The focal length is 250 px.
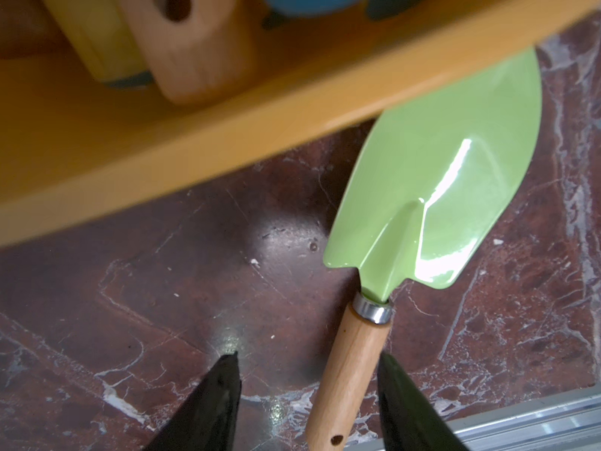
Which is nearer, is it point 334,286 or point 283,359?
point 334,286

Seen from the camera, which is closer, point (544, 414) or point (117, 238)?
point (117, 238)

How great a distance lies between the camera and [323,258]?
11.3 cm

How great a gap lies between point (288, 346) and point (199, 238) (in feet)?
0.26

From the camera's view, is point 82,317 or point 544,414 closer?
point 82,317

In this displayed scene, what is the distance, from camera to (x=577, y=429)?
7.80 inches

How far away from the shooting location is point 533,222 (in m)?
0.12

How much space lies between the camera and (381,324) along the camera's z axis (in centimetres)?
11.9

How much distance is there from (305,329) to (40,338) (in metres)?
0.14

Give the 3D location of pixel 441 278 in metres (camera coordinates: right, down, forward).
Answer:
(0.069, 0.024, 0.121)

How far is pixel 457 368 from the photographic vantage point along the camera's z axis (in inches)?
6.40

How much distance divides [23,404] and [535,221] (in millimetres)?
312

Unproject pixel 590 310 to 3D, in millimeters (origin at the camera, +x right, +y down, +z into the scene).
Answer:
(170, 47, 143)

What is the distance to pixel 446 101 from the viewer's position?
3.39 inches

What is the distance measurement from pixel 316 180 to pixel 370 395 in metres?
0.15

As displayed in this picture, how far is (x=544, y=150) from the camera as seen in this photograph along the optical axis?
0.10 metres

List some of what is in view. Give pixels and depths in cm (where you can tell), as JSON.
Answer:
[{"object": "green shovel", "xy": [439, 168], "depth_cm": 9.9}, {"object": "table", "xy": [103, 304], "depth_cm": 13.1}, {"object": "yellow box", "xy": [182, 148]}]

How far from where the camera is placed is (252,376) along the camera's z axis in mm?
160
